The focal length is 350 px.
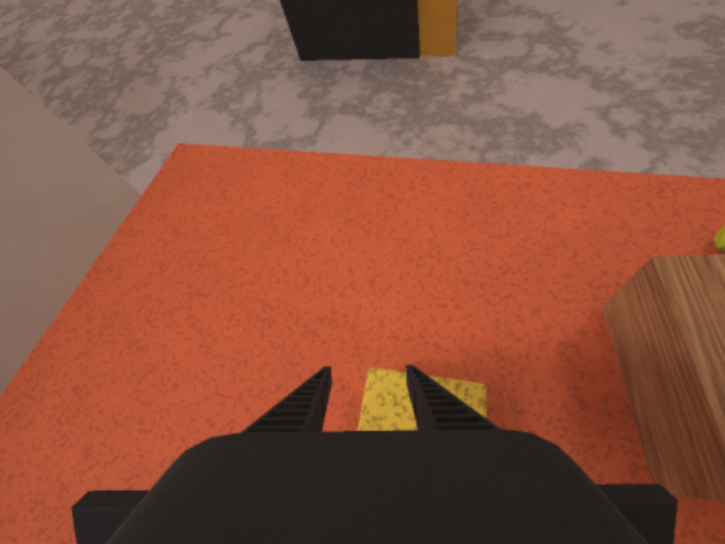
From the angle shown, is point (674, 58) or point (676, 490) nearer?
point (676, 490)

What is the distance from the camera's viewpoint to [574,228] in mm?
249

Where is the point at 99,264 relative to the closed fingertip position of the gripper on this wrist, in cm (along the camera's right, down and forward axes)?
(-24.6, -5.5, 16.2)

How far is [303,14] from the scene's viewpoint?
1.420 meters

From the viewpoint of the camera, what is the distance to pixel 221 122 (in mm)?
1492

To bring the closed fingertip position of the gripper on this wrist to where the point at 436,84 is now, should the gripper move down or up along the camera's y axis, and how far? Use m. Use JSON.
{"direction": "up", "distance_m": 0.775}

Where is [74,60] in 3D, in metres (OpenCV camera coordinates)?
(-1.731, -1.272, 2.085)

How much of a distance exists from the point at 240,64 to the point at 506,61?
4.018 feet

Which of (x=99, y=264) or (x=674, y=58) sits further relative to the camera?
(x=674, y=58)

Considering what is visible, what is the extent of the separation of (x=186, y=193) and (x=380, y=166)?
19.6cm

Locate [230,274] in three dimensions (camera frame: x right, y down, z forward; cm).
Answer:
(-11.0, 0.2, 28.8)

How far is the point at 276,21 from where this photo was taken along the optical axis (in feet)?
6.025

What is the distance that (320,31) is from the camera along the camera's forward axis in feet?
4.794

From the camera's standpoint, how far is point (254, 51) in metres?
1.731

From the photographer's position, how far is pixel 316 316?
25.4 centimetres

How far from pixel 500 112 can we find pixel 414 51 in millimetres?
491

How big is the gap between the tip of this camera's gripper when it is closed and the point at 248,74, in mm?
1855

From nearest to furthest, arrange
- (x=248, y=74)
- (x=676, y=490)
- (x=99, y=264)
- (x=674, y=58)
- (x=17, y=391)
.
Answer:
(x=676, y=490) < (x=17, y=391) < (x=99, y=264) < (x=674, y=58) < (x=248, y=74)

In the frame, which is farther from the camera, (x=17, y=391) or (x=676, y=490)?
(x=17, y=391)

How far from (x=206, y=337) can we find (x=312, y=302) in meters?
0.085

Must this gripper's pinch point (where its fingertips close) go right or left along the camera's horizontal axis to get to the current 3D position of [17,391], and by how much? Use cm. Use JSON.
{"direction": "left", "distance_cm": 27.3}

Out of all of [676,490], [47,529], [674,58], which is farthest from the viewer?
[674,58]

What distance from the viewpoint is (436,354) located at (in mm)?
225

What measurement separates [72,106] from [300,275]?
90.01 inches

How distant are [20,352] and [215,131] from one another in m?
1.260

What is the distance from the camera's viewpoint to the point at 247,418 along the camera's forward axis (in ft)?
0.748

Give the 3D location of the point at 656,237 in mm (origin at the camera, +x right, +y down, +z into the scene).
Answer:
(199, -23, 235)
